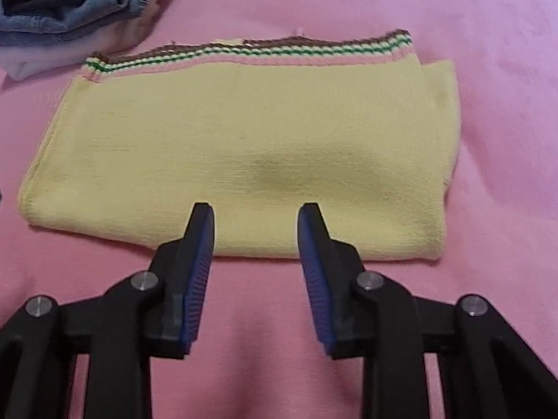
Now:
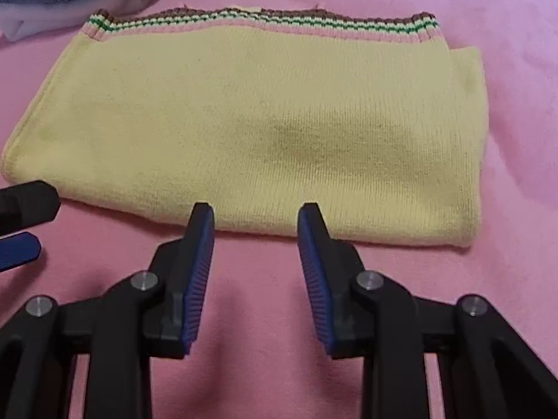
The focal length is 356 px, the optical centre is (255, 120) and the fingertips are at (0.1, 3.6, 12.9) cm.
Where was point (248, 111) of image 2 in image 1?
[231, 146]
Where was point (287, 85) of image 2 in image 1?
[266, 117]
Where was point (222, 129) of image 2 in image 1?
[209, 163]
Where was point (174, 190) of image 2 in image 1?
[170, 222]
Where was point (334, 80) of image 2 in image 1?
[308, 109]
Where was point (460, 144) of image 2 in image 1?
[426, 163]
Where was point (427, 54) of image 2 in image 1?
[400, 73]
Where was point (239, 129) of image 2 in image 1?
[224, 162]
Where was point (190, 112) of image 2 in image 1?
[181, 148]
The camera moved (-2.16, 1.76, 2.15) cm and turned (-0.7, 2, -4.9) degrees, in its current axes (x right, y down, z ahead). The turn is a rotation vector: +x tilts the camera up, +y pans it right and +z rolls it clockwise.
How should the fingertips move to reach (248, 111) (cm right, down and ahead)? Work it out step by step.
Match in image 1: (231, 146)
Lens distortion: small
Corrected for the turn = (231, 146) rotated by (0.7, -2, 4.9) degrees = (217, 139)
Parallax in x = 217 - 248 = -31 px
Pixels from centre = 217 - 255 = -38 px
Depth = (focal length * move right - pixels from centre * move ahead) / parallax = (356 * (-2.16) - (-38) * 2.15) / (-31) = (-768.96 - (-81.7)) / (-31) = -687.26 / (-31) = 22.2 cm
Right of the camera = (x - centre x) * depth / focal length = (248 - 255) * 22.2 / 356 = -0.4 cm
Down from the camera = (y - centre y) * depth / focal length = (111 - 120) * 22.2 / 356 = -0.6 cm
Offset = (right, down, depth) - fingertips = (-0.4, -0.6, 22.2) - (0.1, 3.6, 12.9) = (-0.5, -4.2, 9.3) cm
Would the fingertips close on that exact spot? no
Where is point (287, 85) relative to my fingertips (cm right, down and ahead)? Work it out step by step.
Match in image 1: (266, 117)
Lens distortion: small
Corrected for the turn = (266, 117) rotated by (0.7, -2, 4.9) degrees = (254, 113)
Parallax in x = 254 - 287 = -33 px
Pixels from centre = 254 - 255 = -1 px
Depth = (focal length * move right - pixels from centre * move ahead) / parallax = (356 * (-2.16) - (-1) * 2.15) / (-33) = (-768.96 - (-2.15)) / (-33) = -766.81 / (-33) = 23.2 cm
Right of the camera = (x - centre x) * depth / focal length = (287 - 255) * 23.2 / 356 = 2.1 cm
Down from the camera = (y - centre y) * depth / focal length = (85 - 120) * 23.2 / 356 = -2.3 cm
Offset = (right, down, depth) - fingertips = (2.1, -2.3, 23.2) - (0.1, 3.6, 12.9) = (2.0, -5.9, 10.3) cm
Would the fingertips close on that exact spot? no
